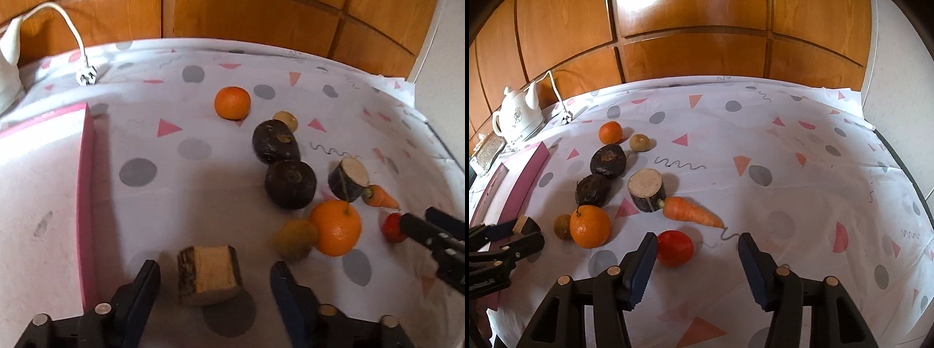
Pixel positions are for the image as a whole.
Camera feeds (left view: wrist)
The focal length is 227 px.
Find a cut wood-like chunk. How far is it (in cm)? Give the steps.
Position in the image: (209, 276)
Edges: (177, 277), (240, 274)
Span in pixels = sqrt((240 - 177)**2 + (277 - 274)**2) = 63 px
Physical span ~ 3.0 cm
Depth = focal length * physical span / span in pixels = 227 * 3.0 / 63 = 10.8 cm
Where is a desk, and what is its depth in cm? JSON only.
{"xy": [157, 140], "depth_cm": 19.8}
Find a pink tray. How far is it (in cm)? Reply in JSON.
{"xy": [87, 184], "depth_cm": 14.7}
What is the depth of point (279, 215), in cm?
16.5
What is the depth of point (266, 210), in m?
0.166
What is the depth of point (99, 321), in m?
0.065
